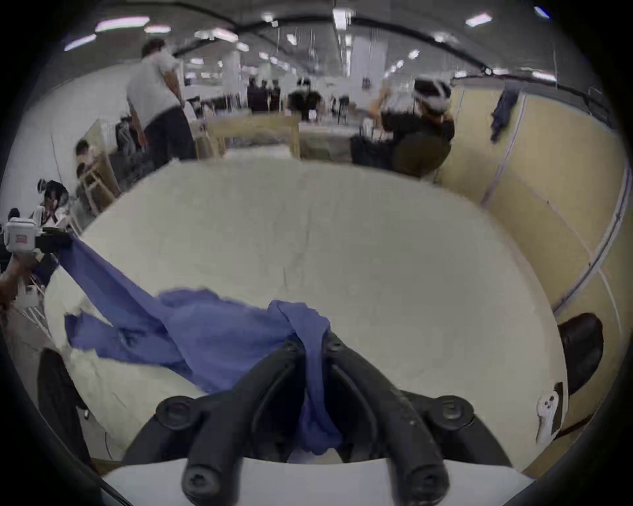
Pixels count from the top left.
Input: From the camera's point of view, is the spot at pixel (287, 172) or the spot at pixel (356, 130) farther away?
Output: The spot at pixel (356, 130)
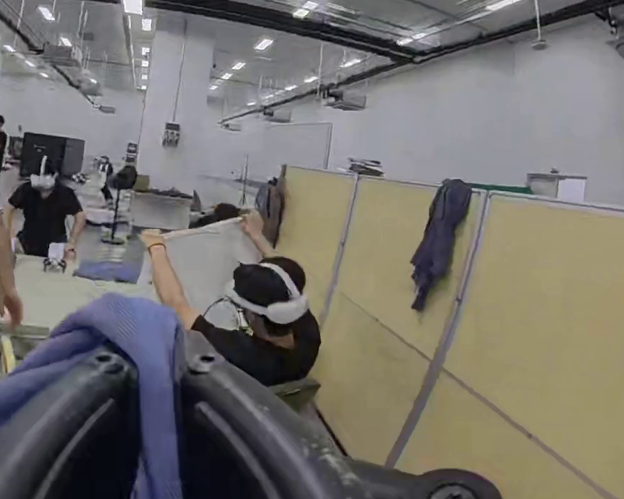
Input: From the camera's point of view, is the spot at pixel (514, 78) or the spot at pixel (391, 397) farther away?
Output: The spot at pixel (514, 78)
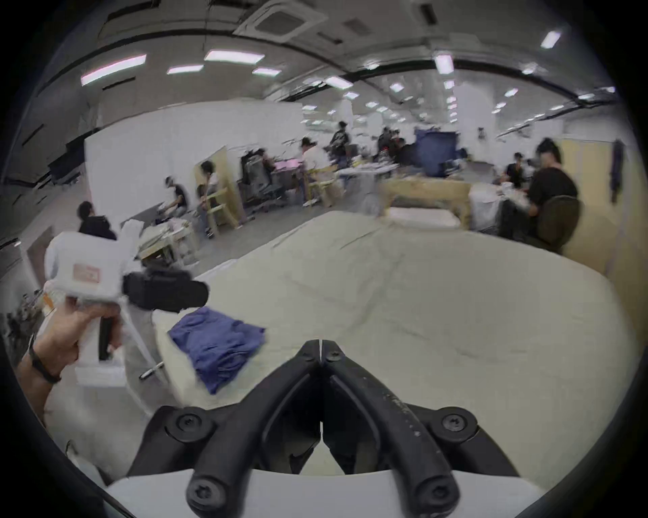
Input: From the camera's point of view, is the spot at pixel (245, 177) or the spot at pixel (360, 104) farther away?
Output: The spot at pixel (360, 104)
